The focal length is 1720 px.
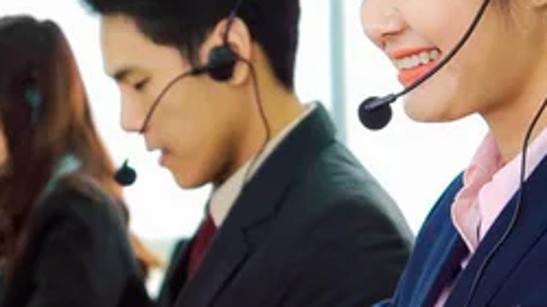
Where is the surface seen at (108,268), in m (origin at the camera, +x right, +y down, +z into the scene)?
(-0.31, 0.22, 3.23)

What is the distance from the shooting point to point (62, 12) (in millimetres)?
5412

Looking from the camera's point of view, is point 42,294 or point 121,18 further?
point 42,294

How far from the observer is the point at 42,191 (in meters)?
3.39

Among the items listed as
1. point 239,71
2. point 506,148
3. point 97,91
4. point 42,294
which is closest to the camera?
point 506,148

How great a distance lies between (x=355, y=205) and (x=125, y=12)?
1.48 ft

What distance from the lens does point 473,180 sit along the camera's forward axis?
5.06 ft

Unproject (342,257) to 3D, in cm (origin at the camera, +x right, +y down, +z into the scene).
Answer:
(8, 13, 212)

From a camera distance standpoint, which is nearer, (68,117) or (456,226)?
(456,226)

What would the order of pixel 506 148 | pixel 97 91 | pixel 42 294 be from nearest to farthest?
pixel 506 148, pixel 42 294, pixel 97 91

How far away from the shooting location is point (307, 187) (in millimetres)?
2205

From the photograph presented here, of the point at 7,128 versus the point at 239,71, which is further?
the point at 7,128

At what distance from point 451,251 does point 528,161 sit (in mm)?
115

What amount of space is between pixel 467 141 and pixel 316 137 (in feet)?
11.5

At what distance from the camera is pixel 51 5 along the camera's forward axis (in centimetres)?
543

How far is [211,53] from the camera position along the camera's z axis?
2.31 meters

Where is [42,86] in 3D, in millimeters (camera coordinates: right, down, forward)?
(-474, -137, 3518)

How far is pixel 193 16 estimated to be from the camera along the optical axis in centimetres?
233

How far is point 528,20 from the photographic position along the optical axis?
1.44m

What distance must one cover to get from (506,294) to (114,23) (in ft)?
3.73

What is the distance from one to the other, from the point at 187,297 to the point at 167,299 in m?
0.41

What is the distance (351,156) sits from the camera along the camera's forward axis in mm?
2279

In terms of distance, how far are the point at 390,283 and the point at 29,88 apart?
161 cm
